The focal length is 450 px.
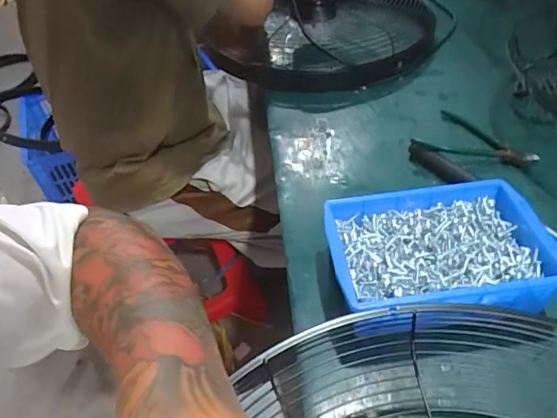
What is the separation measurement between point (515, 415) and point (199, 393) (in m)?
0.288

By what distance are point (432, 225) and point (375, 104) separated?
0.950 feet

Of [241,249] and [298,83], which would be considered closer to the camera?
[298,83]

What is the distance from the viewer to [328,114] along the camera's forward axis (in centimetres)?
68.8

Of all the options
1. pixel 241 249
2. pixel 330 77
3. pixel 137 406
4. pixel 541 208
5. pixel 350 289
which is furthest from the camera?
pixel 241 249

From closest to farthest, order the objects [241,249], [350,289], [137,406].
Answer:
[137,406]
[350,289]
[241,249]

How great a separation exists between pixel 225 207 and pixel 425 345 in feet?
1.691

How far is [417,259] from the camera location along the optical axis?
0.447m

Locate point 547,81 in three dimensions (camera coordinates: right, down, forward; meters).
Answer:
(0.353, -0.168, 0.600)

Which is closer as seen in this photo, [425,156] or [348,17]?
[425,156]

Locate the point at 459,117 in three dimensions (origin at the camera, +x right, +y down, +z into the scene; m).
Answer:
(0.254, -0.128, 0.642)

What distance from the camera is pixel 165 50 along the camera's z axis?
754mm

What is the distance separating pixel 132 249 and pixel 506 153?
0.482m

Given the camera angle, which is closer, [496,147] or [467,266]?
[467,266]

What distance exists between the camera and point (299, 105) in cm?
72.2

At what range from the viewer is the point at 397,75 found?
734 millimetres

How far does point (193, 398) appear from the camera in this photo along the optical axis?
0.201 metres

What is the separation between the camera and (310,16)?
2.729 ft

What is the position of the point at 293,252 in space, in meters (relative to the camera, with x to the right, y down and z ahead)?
(0.017, 0.048, 0.498)

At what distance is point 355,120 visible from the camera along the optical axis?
26.14 inches

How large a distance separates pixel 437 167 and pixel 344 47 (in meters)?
0.281

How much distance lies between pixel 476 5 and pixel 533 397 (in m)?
0.769

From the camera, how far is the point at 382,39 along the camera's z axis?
2.359 feet
